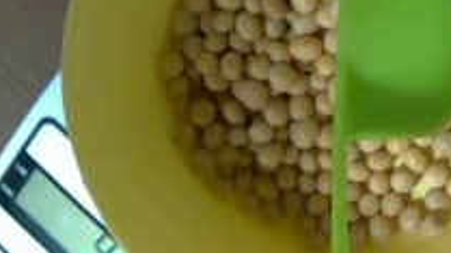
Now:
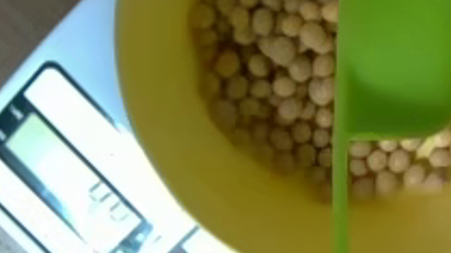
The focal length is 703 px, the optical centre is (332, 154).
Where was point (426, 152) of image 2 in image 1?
[420, 193]
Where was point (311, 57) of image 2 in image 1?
[286, 99]
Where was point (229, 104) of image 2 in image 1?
[207, 154]
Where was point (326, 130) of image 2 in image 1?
[312, 176]
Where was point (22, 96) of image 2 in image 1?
[25, 152]
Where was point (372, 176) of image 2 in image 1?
[364, 221]
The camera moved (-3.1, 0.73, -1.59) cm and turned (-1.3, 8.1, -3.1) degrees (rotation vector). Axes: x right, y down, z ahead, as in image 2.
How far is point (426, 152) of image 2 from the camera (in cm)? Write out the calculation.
In image 1: (420, 193)
Lens distortion: small
Without the rotation = (420, 193) rotated by (1.3, -8.1, 3.1) degrees = (318, 179)
Shift in x = 318 - 426 = -108 px
Pixels from centre = 318 - 332 = -14 px
Depth = (focal length * move right - pixels from centre * move ahead) / shift = (703 * (-3.1) - (-14) * (-1.59)) / (-108) = (-2179.3 - 22.26) / (-108) = -2201.56 / (-108) = 20.4 cm
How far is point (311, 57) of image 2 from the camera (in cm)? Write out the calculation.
In image 1: (286, 99)
Lens distortion: small
Without the rotation = (286, 99) rotated by (1.3, -8.1, 3.1) degrees = (188, 76)
Shift in x = 188 - 311 = -123 px
Pixels from centre = 188 - 332 = -144 px
Depth = (focal length * move right - pixels from centre * move ahead) / shift = (703 * (-3.1) - (-144) * (-1.59)) / (-123) = (-2179.3 - 228.96) / (-123) = -2408.26 / (-123) = 19.6 cm
